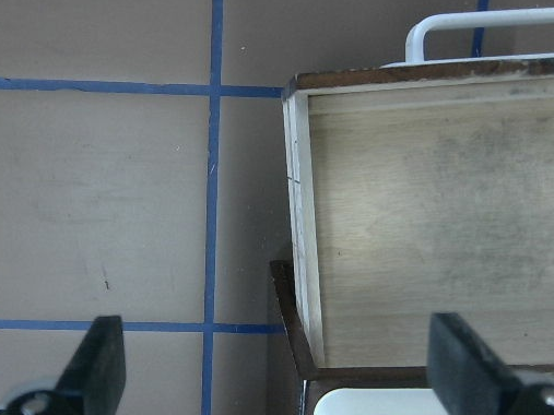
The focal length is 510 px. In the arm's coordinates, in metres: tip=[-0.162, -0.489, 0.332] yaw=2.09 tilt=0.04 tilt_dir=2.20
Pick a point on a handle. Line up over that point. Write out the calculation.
Handle: at (547, 15)
Where the gripper would land: (244, 166)
Gap right in the picture ≈ 0.195 m
Gap up in the picture ≈ 0.114 m
Picture right, in the arm's axes = (cos(yaw), sin(yaw)) = (cos(2.09), sin(2.09)) = (-0.496, 0.868)
Picture up, in the arm's axes = (-sin(yaw), cos(yaw)) = (-0.868, -0.496)
Move = gap right * picture right + gap up * picture up = 0.195 * (-0.496, 0.868) + 0.114 * (-0.868, -0.496) = (-0.196, 0.113) m
New position = tip + move = (-0.162, -0.489) + (-0.196, 0.113) = (-0.358, -0.376) m
Length of the move = sqrt((-0.196)^2 + 0.113^2) = 0.226 m
Lined up before the move (within 0.02 m)? 0.226 >= 0.02, so no
